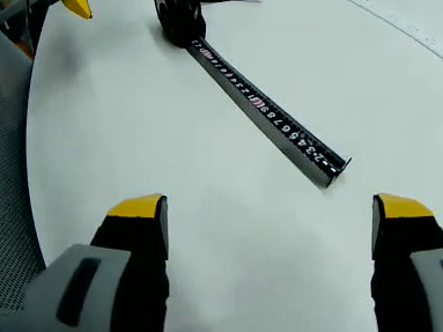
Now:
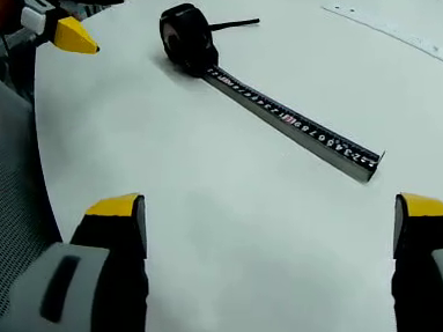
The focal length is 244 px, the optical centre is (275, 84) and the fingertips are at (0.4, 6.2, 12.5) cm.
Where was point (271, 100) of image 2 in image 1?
[245, 79]
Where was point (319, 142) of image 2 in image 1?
[282, 133]
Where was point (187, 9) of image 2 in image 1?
out of view
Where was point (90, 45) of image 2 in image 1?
[85, 13]
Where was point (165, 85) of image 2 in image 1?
[152, 51]
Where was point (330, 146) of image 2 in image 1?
[292, 139]
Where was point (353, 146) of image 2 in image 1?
[318, 144]
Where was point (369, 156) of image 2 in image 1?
[333, 160]
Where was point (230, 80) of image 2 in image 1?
[211, 53]
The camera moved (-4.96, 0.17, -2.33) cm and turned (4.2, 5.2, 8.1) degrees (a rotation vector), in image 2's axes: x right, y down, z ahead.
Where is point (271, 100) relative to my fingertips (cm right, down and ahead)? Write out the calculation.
Same point in image 1: (245, 79)
Lens distortion: small
Corrected for the turn = (245, 79) rotated by (-4.2, -5.2, -8.1) degrees = (223, 103)
Parallax in x = 223 − 271 = -48 px
Pixels from centre = 223 − 275 = -52 px
Depth = (focal length × move right − pixels from centre × move ahead) ÷ parallax = (244 × (-4.96) − (-52) × (-2.33)) ÷ (-48) = (-1210.24 − 121.16) ÷ (-48) = -1331.4 ÷ (-48) = 27.7 cm
Right of the camera = (x − centre x) × depth ÷ focal length = (271 − 275) × 27.7 ÷ 244 = -0.5 cm
Down from the camera = (y − centre y) × depth ÷ focal length = (100 − 84) × 27.7 ÷ 244 = 1.8 cm
From the fingertips = (right, down, depth) − fingertips = (-0.5, 1.8, 27.7) − (0.4, 6.2, 12.5) = (-0.9, -4.4, 15.2) cm
Between the fingers? no
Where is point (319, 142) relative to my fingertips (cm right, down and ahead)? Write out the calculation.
Same point in image 1: (282, 133)
Lens distortion: small
Corrected for the turn = (282, 133) rotated by (-4.2, -5.2, -8.1) degrees = (268, 152)
Parallax in x = 268 − 319 = -51 px
Pixels from centre = 268 − 275 = -7 px
Depth = (focal length × move right − pixels from centre × move ahead) ÷ parallax = (244 × (-4.96) − (-7) × (-2.33)) ÷ (-51) = (-1210.24 − 16.31) ÷ (-51) = -1226.55 ÷ (-51) = 24.1 cm
Right of the camera ≈ 4.5 cm
Down from the camera ≈ 6.0 cm
From the fingertips = (right, down, depth) − fingertips = (4.5, 6.0, 24.1) − (0.4, 6.2, 12.5) = (4.1, -0.2, 11.6) cm
Between the fingers? no
